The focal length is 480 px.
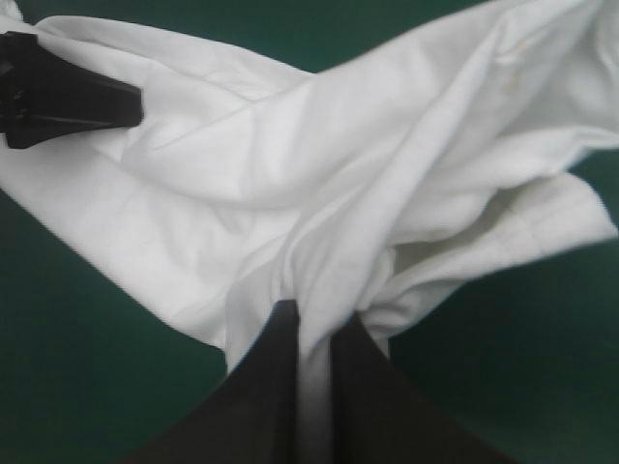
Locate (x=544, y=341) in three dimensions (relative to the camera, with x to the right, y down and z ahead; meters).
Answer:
(0.086, 0.048, 0.175)

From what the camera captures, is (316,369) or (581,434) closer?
(316,369)

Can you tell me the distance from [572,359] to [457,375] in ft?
0.136

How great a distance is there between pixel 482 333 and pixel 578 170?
0.230ft

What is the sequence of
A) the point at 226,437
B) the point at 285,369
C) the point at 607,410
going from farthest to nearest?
1. the point at 607,410
2. the point at 285,369
3. the point at 226,437

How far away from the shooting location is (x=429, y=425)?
0.069 m

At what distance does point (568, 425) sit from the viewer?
0.168 m

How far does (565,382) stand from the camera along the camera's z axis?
0.170m

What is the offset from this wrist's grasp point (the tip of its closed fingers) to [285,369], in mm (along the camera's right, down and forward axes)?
(-5, -3, -37)

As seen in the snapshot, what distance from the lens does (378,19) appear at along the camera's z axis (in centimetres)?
22.4

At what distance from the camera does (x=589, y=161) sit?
168 mm

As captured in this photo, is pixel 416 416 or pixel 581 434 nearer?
pixel 416 416

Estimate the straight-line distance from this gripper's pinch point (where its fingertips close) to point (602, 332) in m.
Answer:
0.109

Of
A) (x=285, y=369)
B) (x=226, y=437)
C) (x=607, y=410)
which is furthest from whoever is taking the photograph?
(x=607, y=410)

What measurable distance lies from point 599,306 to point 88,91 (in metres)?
0.223

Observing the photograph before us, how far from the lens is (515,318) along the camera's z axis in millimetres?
181

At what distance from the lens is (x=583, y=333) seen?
0.169 meters

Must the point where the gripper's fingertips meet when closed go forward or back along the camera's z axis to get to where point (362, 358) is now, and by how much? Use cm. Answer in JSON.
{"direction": "back", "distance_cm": 3.3}

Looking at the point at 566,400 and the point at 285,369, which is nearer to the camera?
the point at 285,369

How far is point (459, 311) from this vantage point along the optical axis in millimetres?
192

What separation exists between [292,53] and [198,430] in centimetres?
21.6

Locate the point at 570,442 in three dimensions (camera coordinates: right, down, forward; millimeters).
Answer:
(91, 81, 167)

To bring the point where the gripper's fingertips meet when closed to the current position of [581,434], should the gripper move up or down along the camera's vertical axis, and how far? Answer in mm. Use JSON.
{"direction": "down", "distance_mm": 45}

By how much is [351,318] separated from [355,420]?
37mm

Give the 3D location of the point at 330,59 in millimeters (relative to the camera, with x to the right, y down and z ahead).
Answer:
(11, -75, 237)

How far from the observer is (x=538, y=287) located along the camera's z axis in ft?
0.584
